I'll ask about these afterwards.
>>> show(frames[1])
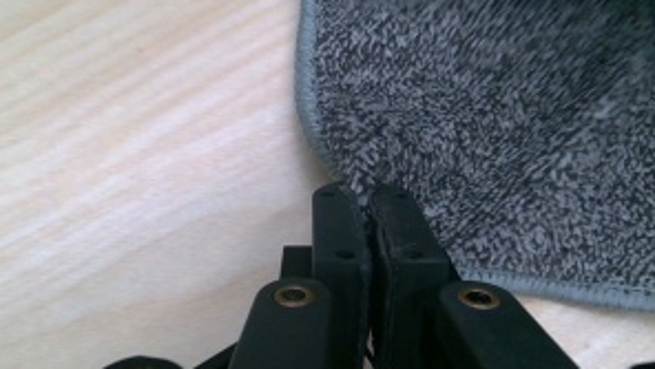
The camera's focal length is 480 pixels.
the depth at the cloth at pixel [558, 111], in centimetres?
Roughly 11.6 cm.
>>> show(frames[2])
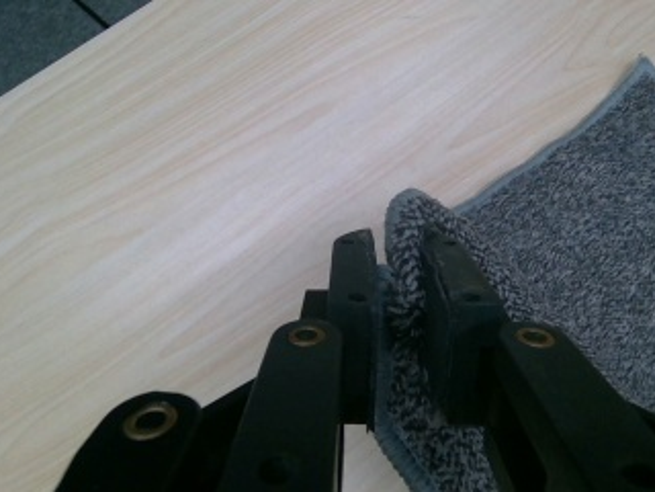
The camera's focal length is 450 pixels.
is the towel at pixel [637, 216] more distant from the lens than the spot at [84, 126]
No
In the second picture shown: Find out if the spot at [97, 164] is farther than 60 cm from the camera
No
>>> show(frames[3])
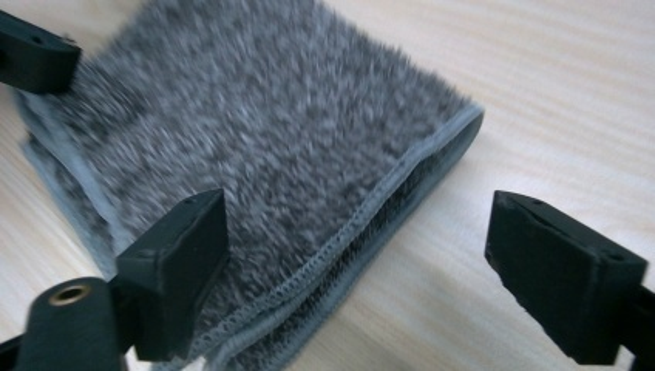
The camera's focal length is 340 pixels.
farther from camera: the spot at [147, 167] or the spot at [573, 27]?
It's the spot at [573, 27].
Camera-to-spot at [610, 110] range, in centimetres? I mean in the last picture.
Somewhere near 14.5 cm.
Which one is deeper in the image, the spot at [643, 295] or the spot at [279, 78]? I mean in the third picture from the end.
The spot at [279, 78] lies farther out.
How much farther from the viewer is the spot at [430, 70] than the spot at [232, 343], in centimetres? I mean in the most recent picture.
Just about 7.3 cm.
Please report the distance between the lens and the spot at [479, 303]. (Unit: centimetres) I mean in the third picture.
Maybe 11.6 cm.
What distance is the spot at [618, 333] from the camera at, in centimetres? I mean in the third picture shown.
Close to 6.2 cm.
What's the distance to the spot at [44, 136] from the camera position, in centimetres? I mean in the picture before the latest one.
Maybe 25.9 cm.
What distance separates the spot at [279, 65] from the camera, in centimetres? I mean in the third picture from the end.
About 13.7 cm.
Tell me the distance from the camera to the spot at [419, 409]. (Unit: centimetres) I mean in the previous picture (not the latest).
Somewhere near 9.1 cm.
